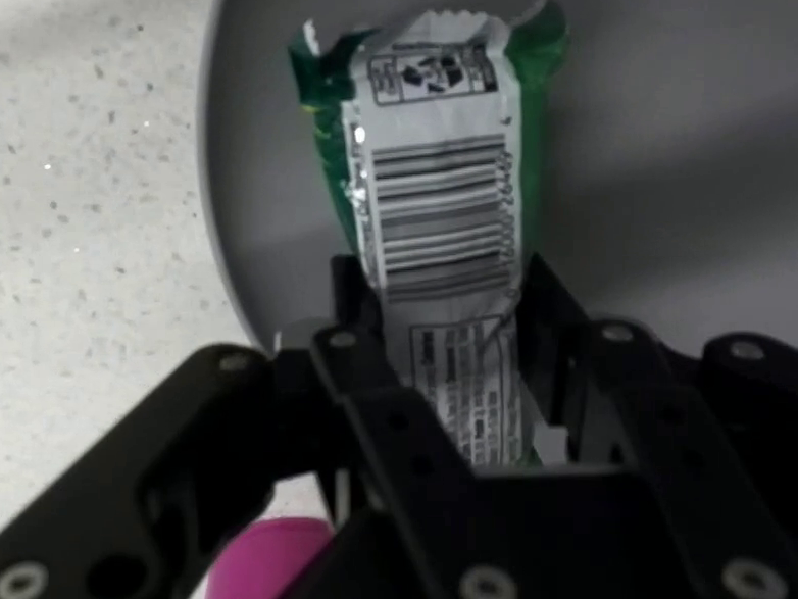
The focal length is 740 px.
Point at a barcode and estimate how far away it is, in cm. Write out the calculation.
Location: (443, 214)
Edge pixels: (381, 224), (508, 212)
Apparent span = √((508 − 381)² + (224 − 212)²) = 128 px
Real span ≈ 2.5 cm
Depth = focal length × real span / apparent span = 740 × 2.5 / 128 = 14.5 cm
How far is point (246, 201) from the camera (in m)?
0.177
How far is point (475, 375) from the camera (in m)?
0.157
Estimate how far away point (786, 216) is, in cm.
19.2
